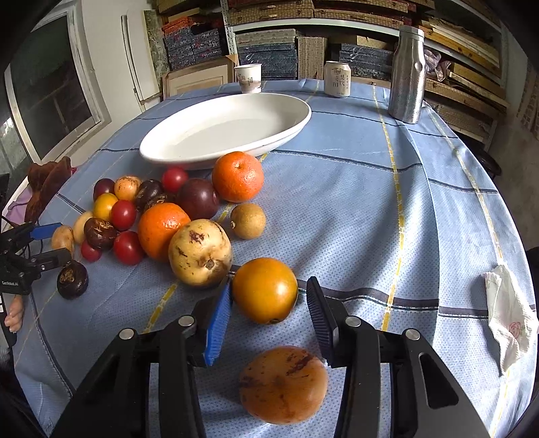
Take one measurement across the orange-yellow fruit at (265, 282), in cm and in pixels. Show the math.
Real span ~ 3.7 cm
Endpoints: (265, 257), (265, 324)
Apparent span = 324 - 257 = 67 px
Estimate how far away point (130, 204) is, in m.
0.181
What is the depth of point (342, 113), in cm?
32.8
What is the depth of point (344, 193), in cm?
18.9
